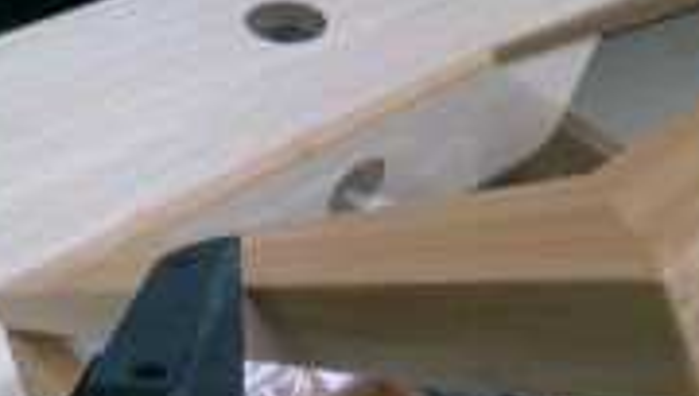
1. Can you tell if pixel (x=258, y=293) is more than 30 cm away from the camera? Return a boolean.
False
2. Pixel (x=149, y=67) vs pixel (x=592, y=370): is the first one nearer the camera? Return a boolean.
False
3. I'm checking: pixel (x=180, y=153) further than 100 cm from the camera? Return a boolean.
False
